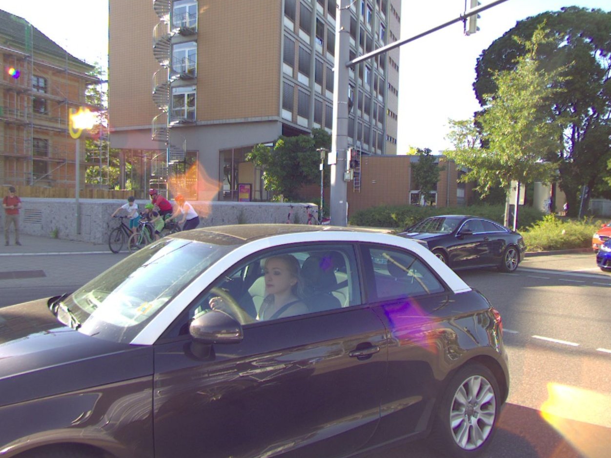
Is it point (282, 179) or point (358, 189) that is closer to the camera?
point (282, 179)

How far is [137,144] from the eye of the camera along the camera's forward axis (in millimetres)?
43036

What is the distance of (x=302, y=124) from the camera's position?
137 ft

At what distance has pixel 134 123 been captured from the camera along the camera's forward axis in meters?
42.5

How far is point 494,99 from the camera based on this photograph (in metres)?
17.2

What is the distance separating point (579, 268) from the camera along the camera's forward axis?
13237 mm

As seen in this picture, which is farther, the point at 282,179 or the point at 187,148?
the point at 187,148

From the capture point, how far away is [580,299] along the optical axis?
344 inches

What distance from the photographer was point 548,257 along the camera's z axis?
16.2 meters

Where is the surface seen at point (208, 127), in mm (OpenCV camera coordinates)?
(-8212, -8244, 39986)

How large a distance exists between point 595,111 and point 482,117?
127 ft

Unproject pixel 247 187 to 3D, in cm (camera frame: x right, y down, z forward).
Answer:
(-439, -302, 3567)

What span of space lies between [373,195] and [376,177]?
1.45 metres

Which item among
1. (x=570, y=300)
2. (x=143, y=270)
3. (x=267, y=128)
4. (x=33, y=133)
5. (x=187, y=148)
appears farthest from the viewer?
(x=187, y=148)

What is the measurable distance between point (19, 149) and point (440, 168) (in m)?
29.8

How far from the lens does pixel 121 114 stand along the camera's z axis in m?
43.1

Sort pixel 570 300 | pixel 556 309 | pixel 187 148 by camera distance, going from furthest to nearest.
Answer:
pixel 187 148
pixel 570 300
pixel 556 309

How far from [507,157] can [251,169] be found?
28188 millimetres

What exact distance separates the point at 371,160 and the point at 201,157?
1400 centimetres

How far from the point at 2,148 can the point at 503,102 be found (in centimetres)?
2749

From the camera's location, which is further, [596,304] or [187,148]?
[187,148]

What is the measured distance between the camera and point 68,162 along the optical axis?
109 ft

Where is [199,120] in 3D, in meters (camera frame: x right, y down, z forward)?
(-8.95, -8.78, 39.88)
